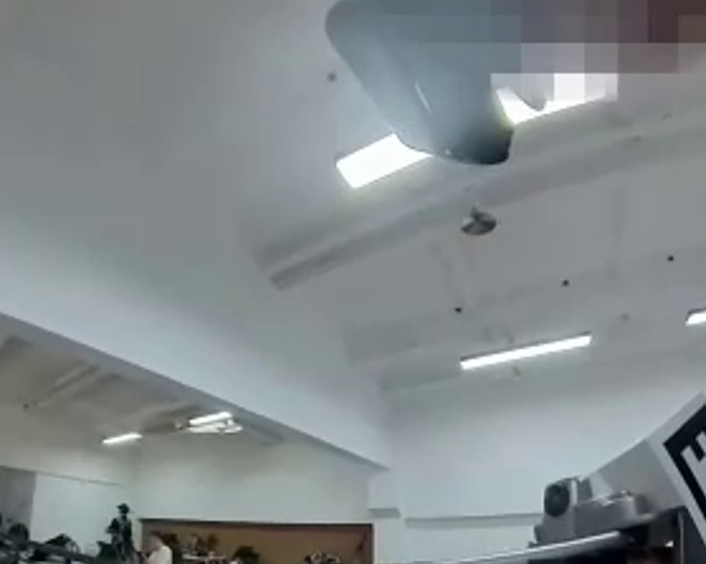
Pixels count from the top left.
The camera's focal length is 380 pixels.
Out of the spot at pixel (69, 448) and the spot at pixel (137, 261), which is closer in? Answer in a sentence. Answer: Of the spot at pixel (69, 448) and the spot at pixel (137, 261), the camera is closer to the spot at pixel (137, 261).
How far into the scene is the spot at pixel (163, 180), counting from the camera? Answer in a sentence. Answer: The spot at pixel (163, 180) lies at roughly 2.37 metres from the camera.
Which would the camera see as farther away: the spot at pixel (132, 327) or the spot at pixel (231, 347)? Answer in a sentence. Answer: Seen from the camera, of the spot at pixel (132, 327) and the spot at pixel (231, 347) the further one is the spot at pixel (231, 347).
